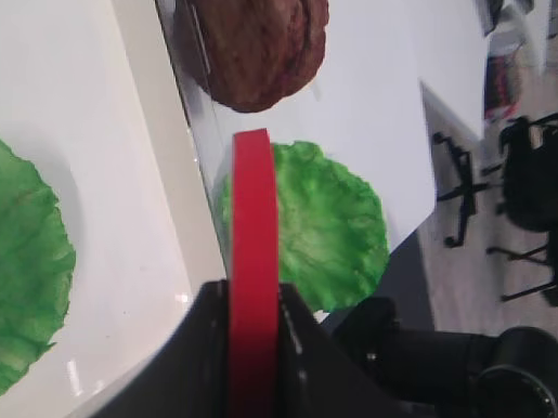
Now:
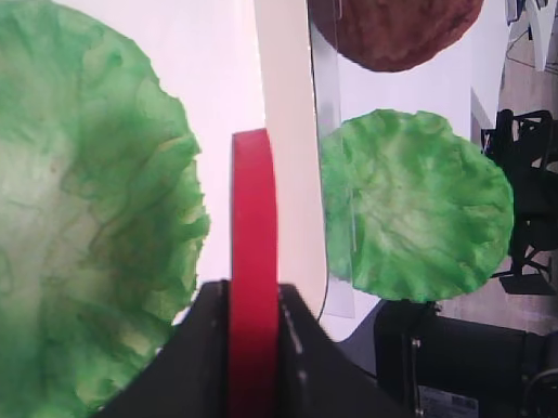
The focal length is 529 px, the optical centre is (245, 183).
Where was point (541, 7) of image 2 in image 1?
[528, 11]
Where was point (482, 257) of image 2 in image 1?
[370, 263]
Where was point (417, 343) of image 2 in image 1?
[373, 357]
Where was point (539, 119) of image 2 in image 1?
[557, 122]
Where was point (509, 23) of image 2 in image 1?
[487, 34]
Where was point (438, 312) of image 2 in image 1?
[398, 325]
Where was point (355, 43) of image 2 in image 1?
[223, 92]
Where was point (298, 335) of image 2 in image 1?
on the gripper
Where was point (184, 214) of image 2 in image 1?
[52, 253]
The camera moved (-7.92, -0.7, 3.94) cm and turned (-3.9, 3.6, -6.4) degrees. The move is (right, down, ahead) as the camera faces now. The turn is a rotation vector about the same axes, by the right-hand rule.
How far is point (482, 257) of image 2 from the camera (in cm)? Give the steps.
Same point in image 1: (370, 263)
Lens distortion: small
Without the rotation = (370, 263) rotated by (3.9, -3.6, 6.4) degrees = (327, 237)
Parallax in x = 327 - 482 = -155 px
Pixels from centre = 327 - 245 = 82 px
Depth = (focal length * move right - pixels from centre * move ahead) / parallax = (529 * (-7.92) - 82 * 3.94) / (-155) = (-4189.68 - 323.08) / (-155) = -4512.76 / (-155) = 29.1 cm
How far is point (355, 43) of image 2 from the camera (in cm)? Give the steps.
Same point in image 1: (223, 92)
Lens distortion: small
Without the rotation = (223, 92) rotated by (3.9, -3.6, 6.4) degrees = (202, 50)
Parallax in x = 202 - 355 = -153 px
Pixels from centre = 202 - 245 = -43 px
Depth = (focal length * move right - pixels from centre * move ahead) / parallax = (529 * (-7.92) - (-43) * 3.94) / (-153) = (-4189.68 - (-169.42)) / (-153) = -4020.26 / (-153) = 26.3 cm
